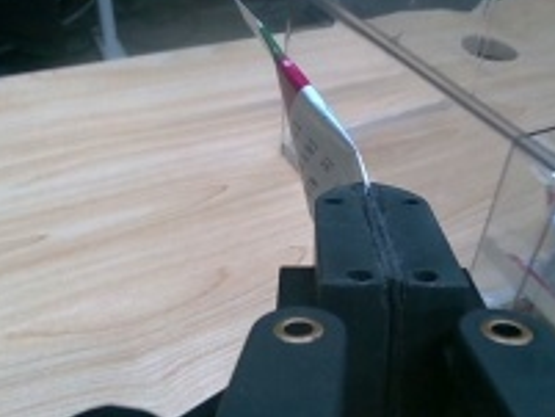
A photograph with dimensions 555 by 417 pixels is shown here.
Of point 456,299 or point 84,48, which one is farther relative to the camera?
point 84,48

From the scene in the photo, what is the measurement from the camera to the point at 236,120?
0.394 metres

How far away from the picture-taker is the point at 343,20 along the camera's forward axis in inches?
10.40

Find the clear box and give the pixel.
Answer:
(495, 23)

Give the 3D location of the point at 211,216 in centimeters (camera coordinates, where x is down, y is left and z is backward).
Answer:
(0.4, 3.5, -32.2)

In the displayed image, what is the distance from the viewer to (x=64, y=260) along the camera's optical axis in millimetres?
294

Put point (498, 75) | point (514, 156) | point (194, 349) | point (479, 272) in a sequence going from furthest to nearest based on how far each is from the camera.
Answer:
point (498, 75), point (194, 349), point (479, 272), point (514, 156)

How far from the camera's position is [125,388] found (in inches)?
9.55

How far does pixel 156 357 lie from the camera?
253 millimetres

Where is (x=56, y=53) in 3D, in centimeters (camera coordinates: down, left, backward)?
(-39.4, 56.1, -154.7)

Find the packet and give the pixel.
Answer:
(316, 125)

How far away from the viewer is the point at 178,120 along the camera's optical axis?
1.284 feet

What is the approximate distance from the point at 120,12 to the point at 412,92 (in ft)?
6.267

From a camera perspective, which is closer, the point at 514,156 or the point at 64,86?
the point at 514,156

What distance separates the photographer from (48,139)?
37.0 centimetres

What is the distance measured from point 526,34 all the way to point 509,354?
13.41 inches

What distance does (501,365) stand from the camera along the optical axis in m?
0.064

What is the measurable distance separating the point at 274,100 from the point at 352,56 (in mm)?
150

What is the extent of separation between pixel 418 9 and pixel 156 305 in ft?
0.721
